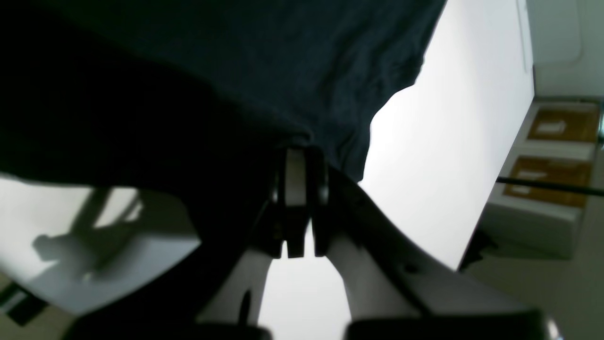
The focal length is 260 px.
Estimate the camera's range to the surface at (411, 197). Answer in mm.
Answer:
Approximately 346 mm.
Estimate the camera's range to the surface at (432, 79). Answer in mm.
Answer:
Approximately 332 mm.
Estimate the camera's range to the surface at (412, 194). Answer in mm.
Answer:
Approximately 347 mm.
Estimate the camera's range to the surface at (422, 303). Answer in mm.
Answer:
Approximately 49 mm.
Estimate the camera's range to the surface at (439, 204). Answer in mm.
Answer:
Approximately 403 mm.
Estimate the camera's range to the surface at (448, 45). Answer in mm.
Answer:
Approximately 346 mm.
